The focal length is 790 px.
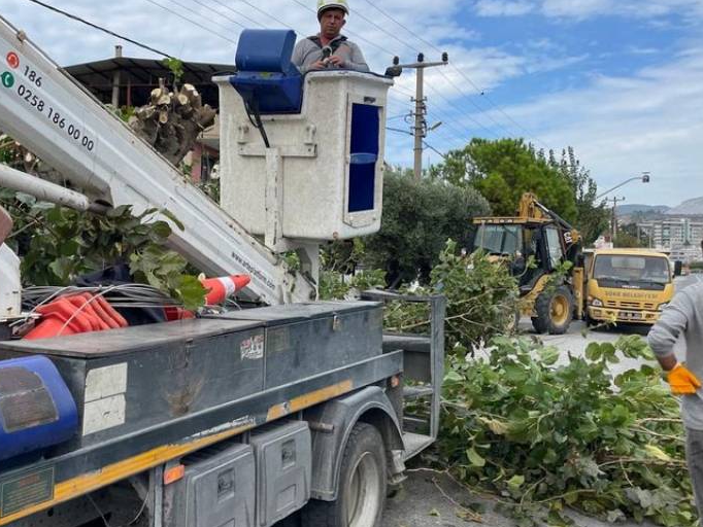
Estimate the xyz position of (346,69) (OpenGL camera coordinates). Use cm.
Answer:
(-4, 134, -543)

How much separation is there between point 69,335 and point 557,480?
414 centimetres

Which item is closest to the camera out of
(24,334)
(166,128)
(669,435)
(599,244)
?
(24,334)

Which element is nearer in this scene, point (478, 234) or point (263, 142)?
point (263, 142)

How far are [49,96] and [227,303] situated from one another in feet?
6.15

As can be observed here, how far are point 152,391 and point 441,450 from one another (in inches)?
161

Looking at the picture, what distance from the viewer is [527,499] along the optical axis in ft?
19.7

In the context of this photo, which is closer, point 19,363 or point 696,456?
point 19,363

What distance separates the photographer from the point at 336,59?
5.70 m

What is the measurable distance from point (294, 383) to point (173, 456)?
3.46ft

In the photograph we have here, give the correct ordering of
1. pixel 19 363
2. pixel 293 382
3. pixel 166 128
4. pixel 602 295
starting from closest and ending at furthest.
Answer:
pixel 19 363, pixel 293 382, pixel 166 128, pixel 602 295

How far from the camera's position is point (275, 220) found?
550cm

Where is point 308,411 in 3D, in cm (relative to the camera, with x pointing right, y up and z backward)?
(-25, -84, -447)

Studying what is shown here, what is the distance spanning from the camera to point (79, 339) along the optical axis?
10.1 ft

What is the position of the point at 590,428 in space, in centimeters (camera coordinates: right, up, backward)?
(174, -121, -596)

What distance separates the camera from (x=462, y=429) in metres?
6.49

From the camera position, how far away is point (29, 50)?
11.8 ft

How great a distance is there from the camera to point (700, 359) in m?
4.54

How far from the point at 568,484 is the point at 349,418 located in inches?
93.7

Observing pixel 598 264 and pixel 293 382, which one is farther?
pixel 598 264

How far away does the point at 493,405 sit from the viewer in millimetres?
6498

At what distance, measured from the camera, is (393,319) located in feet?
24.1

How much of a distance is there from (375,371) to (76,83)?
253cm
